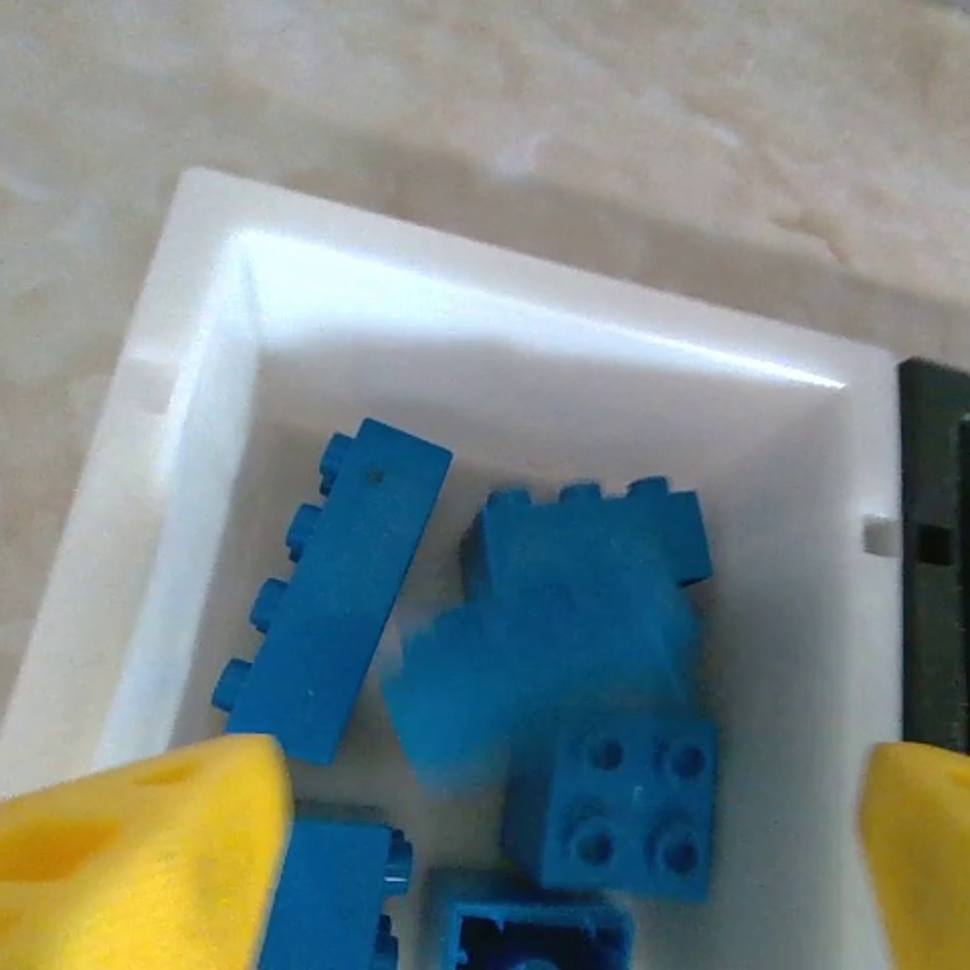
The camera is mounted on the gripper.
After a horizontal flip of the picture, would the long blue lego near <320, 621> sit further to the left or right than the shorter blue lego near <494, 924>?
Answer: right
To tow the long blue lego near <320, 621> farther from the shorter blue lego near <494, 924>, which way should the robot drag it, left or right?
Answer: left
